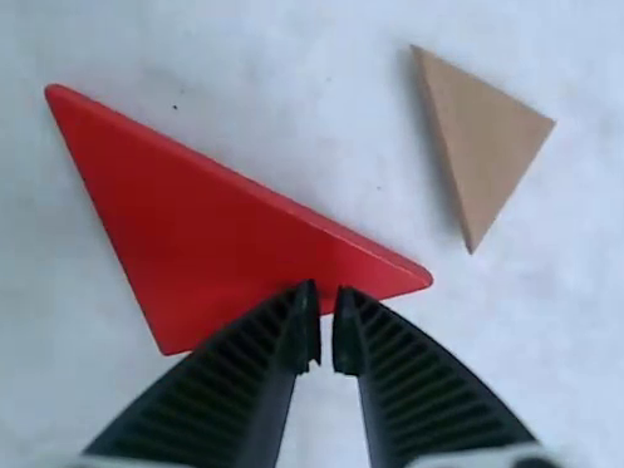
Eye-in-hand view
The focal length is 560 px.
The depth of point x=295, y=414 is 151mm.
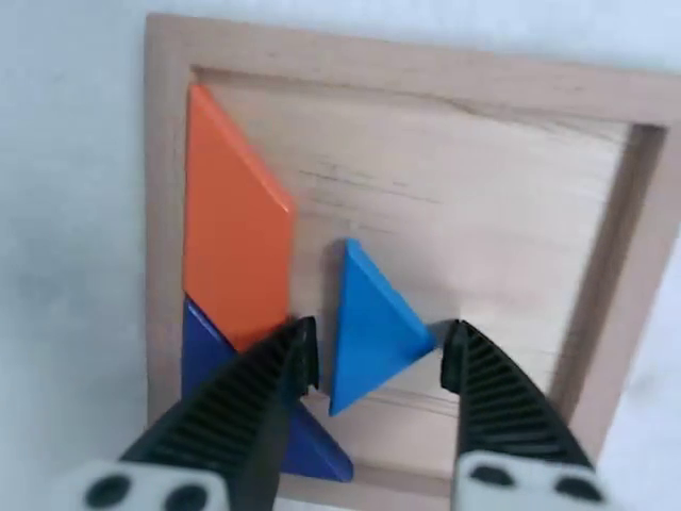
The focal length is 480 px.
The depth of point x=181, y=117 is 110mm.
